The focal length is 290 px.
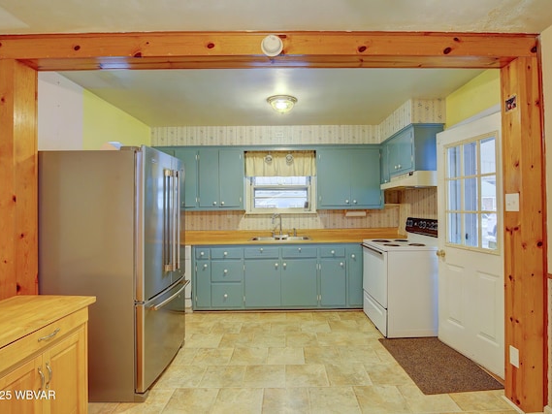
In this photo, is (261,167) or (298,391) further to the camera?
(261,167)

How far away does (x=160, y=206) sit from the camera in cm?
227

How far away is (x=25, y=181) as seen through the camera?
1952 millimetres

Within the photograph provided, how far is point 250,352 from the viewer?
8.82 ft

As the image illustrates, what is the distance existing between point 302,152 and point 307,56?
2488 millimetres

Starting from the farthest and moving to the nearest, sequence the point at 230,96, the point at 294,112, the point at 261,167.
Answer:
the point at 261,167, the point at 294,112, the point at 230,96

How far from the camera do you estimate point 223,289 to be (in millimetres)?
3712

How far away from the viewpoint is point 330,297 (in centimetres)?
368

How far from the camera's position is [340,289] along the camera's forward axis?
3680mm

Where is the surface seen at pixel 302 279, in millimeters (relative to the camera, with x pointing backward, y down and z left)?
(-3687, 923, -338)

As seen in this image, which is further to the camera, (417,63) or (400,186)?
(400,186)

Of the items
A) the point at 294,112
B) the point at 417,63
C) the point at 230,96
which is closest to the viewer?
the point at 417,63

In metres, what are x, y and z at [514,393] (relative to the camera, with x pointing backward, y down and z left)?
(-1.81, 1.19, -1.53)

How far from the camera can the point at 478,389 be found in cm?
202

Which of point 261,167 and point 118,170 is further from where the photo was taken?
point 261,167

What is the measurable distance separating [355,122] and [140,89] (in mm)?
2660

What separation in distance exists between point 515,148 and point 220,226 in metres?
3.48

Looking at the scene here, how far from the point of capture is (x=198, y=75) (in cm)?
251

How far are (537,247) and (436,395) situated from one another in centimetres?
119

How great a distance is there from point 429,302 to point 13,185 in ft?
11.6

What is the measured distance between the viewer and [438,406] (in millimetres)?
1866

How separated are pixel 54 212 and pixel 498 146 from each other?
326cm

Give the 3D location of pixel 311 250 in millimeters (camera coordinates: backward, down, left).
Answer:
(-3689, 555, -462)
